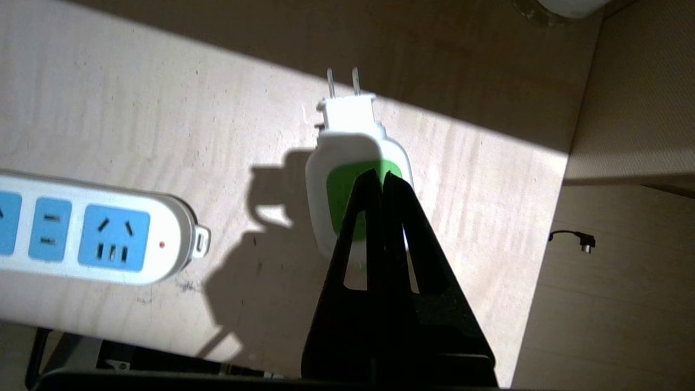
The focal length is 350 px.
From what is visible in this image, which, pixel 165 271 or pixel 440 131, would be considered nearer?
pixel 165 271

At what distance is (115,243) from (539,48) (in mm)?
309

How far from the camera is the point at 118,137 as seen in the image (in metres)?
0.221

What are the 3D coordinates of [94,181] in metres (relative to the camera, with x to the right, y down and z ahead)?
(-0.158, -0.009, 0.220)

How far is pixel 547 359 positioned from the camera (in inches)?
41.45

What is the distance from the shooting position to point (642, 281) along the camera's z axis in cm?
107.9

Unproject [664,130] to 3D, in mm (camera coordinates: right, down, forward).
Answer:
(178, -36, 193)

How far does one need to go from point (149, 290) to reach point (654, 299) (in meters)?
1.412

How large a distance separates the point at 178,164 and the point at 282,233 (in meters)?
0.080

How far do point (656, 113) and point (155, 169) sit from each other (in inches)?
11.99

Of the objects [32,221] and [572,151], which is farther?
[572,151]

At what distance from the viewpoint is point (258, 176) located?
0.233 meters

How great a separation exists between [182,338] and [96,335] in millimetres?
54

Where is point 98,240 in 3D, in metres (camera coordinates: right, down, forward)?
(-0.138, 0.025, 0.194)

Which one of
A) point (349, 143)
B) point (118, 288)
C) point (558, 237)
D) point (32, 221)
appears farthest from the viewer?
point (558, 237)

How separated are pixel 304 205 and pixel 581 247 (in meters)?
1.117

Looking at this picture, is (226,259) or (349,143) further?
(226,259)

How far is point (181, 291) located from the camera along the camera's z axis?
0.229 meters

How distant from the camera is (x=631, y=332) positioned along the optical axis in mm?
1077

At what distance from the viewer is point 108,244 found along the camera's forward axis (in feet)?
0.640

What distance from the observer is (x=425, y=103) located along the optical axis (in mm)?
247

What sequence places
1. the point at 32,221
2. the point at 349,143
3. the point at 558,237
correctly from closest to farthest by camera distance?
the point at 349,143 → the point at 32,221 → the point at 558,237

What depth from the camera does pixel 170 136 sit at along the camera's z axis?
8.89 inches
